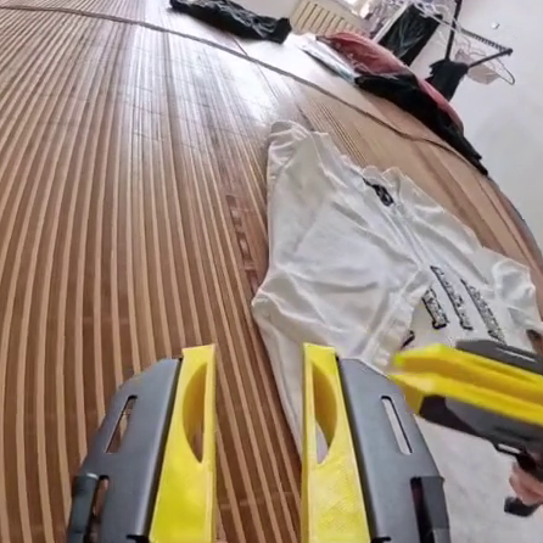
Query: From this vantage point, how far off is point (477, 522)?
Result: Point (477, 522) sits about 14.7 inches away.
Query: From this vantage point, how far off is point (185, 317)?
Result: Point (185, 317) sits about 14.9 inches away.
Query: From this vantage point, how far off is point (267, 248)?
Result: Point (267, 248) sits about 20.7 inches away.
